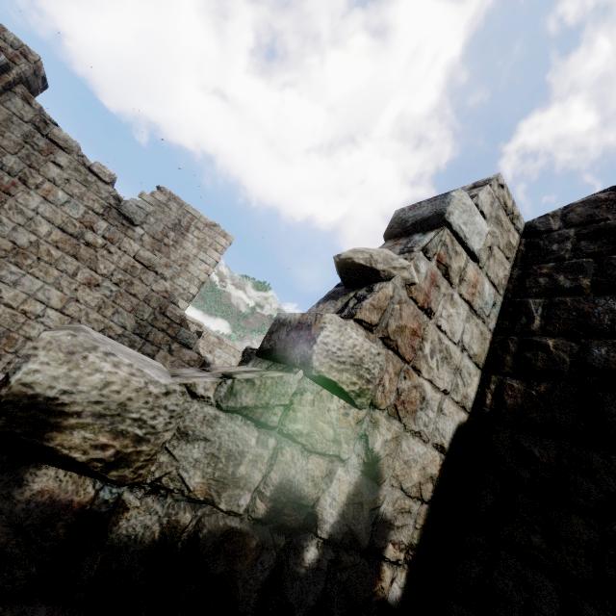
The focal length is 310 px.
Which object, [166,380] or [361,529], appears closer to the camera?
[166,380]

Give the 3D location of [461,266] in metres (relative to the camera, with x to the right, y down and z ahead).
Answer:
(1.55, -0.42, 3.11)

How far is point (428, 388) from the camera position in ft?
8.99

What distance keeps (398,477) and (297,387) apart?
1.28 metres

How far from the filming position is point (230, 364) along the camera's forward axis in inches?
644

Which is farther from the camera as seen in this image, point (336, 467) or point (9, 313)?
point (9, 313)

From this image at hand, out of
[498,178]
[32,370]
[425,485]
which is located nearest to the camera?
[32,370]

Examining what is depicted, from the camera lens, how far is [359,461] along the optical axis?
2.24 meters

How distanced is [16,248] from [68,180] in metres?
2.35

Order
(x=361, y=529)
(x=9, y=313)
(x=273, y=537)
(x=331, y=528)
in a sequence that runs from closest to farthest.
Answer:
(x=273, y=537) → (x=331, y=528) → (x=361, y=529) → (x=9, y=313)

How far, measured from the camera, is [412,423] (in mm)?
2598

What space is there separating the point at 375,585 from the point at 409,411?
128cm

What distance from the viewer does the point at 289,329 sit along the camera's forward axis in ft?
7.80

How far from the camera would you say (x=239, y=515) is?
67.6 inches

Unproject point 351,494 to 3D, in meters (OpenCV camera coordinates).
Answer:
(0.31, 1.33, 2.19)

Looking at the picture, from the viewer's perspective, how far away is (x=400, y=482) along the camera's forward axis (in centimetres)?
249

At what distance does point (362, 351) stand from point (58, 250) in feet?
32.4

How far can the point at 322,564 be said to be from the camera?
6.66ft

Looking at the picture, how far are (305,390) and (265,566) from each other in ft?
3.35

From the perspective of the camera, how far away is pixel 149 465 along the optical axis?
57.2 inches

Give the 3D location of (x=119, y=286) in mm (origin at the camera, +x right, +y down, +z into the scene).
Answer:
(-5718, -658, 9359)

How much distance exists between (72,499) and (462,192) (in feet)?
12.1
